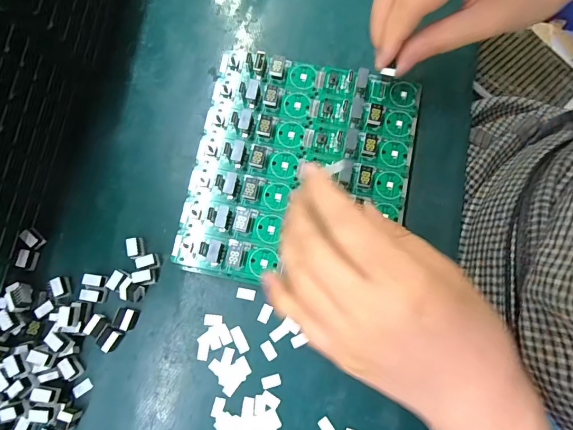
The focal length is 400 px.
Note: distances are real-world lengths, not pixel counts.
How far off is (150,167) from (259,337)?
0.455ft

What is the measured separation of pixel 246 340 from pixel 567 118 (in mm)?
345

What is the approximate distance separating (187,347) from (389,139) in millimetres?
188

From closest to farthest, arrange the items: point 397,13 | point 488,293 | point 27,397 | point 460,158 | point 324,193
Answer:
point 324,193 < point 397,13 < point 27,397 < point 460,158 < point 488,293

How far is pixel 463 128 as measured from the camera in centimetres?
28.7

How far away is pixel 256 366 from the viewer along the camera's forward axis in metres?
0.249

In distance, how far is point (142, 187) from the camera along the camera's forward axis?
0.908ft

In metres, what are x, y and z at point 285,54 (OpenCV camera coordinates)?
(-0.001, -0.119, 0.295)

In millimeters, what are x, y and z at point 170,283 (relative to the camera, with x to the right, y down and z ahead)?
(-76, 45, 260)

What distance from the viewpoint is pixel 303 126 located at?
10.44 inches

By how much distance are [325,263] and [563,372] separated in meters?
0.154

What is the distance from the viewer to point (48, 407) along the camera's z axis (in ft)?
0.760

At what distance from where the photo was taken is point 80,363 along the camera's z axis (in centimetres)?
24.9

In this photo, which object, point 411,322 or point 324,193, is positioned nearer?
point 411,322

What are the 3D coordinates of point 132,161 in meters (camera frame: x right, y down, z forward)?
(-0.108, -0.038, 0.280)

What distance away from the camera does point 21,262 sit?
25.3cm

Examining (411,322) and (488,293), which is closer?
(411,322)

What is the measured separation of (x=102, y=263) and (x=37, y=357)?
64 millimetres

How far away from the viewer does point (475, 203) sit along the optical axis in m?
0.366

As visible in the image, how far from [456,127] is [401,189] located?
0.240ft

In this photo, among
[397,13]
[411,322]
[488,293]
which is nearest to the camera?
[411,322]

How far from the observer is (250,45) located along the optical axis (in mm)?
299
